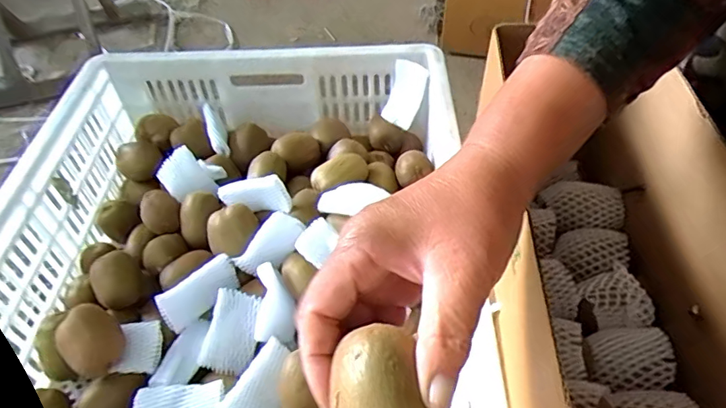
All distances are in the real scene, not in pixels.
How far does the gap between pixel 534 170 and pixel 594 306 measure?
209 mm

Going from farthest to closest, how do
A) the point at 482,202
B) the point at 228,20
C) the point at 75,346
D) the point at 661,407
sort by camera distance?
the point at 228,20, the point at 75,346, the point at 661,407, the point at 482,202

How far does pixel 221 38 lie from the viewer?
1.004 meters

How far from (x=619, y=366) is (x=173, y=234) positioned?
0.447m

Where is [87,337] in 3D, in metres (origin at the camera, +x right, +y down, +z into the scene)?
(-0.252, 0.122, 0.464)

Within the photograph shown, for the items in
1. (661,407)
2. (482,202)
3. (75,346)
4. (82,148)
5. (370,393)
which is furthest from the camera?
(82,148)

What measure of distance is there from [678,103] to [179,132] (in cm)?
54.5

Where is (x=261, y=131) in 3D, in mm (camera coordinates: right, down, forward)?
(-134, -95, 669)

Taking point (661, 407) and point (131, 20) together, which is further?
point (131, 20)

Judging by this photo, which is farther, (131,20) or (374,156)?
(131,20)

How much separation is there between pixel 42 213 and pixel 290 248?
0.259 m

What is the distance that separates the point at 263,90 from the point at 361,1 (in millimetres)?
535

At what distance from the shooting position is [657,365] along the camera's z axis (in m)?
0.371

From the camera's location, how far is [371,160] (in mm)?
630

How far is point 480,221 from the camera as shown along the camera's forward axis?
23.1cm

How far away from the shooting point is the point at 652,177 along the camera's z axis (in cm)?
42.3

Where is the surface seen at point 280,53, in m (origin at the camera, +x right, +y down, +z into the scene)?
(-0.100, -0.184, 0.619)

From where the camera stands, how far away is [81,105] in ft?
2.010

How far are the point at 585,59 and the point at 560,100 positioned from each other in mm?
25

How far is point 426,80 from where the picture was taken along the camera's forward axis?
612mm

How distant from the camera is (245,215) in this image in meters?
0.538

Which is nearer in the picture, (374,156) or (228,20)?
(374,156)

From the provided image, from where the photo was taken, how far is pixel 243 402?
0.448 m
